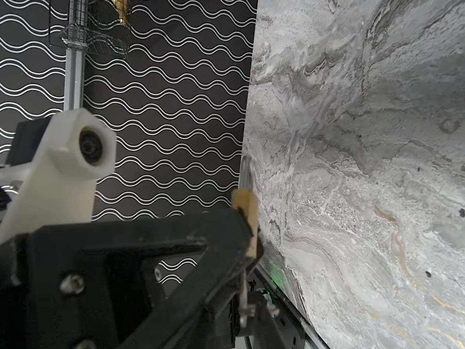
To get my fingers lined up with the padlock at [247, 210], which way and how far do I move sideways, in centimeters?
Estimate: 0.6 centimetres to the right.
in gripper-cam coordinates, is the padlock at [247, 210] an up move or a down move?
Up, in its own frame.
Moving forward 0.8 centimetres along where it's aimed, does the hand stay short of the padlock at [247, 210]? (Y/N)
Y.
